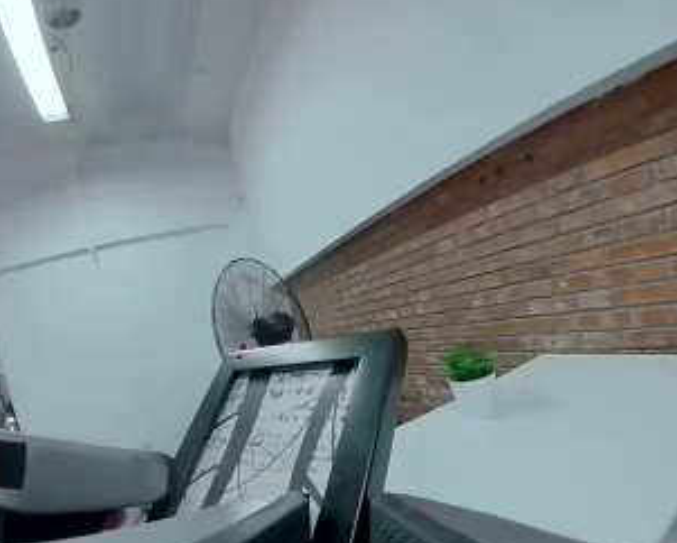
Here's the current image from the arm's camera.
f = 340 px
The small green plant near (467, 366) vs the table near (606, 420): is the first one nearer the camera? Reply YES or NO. NO.
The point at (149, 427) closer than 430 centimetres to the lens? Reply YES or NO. YES.
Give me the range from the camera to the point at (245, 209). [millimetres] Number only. 3366
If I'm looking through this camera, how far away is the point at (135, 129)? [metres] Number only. 2.923
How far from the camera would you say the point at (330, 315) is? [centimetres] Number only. 239.7
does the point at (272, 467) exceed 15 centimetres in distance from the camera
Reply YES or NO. NO.
